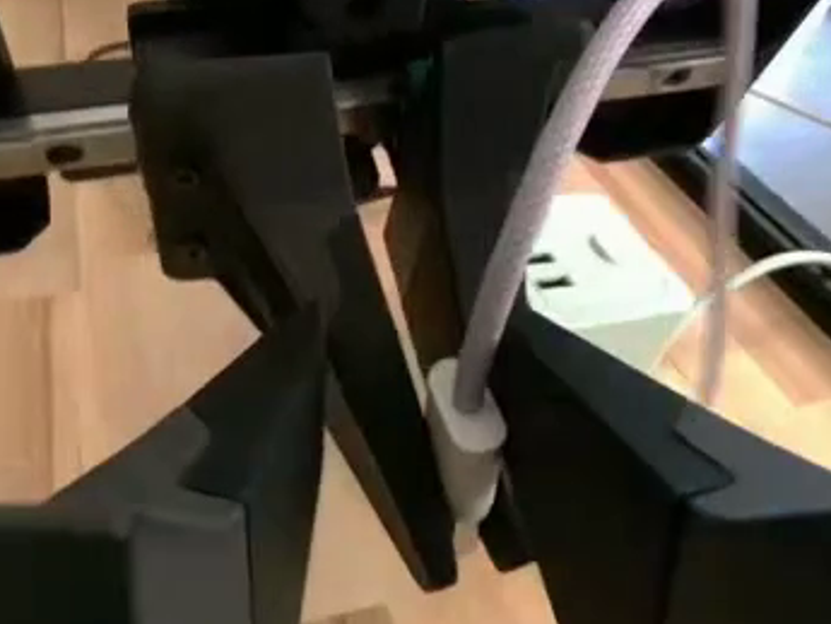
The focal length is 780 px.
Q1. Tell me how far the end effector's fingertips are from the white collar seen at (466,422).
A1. 1.4 centimetres

